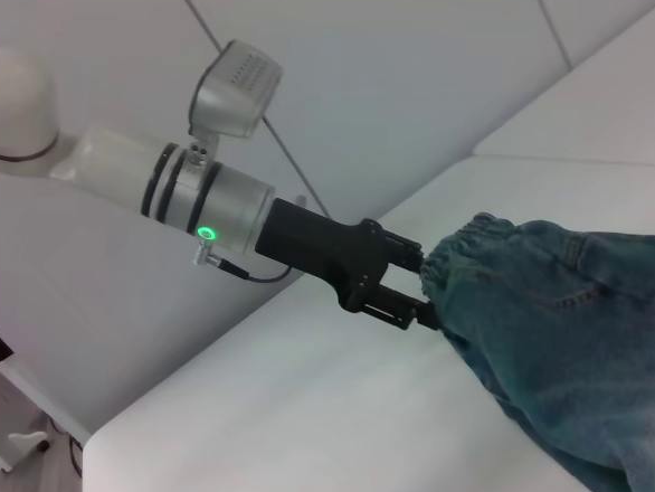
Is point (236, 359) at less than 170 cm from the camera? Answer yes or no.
yes

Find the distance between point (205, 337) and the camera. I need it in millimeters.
823

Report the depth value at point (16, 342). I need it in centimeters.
74.8

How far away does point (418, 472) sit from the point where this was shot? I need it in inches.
16.9

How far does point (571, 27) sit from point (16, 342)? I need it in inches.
30.2

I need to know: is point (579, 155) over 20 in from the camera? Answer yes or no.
yes

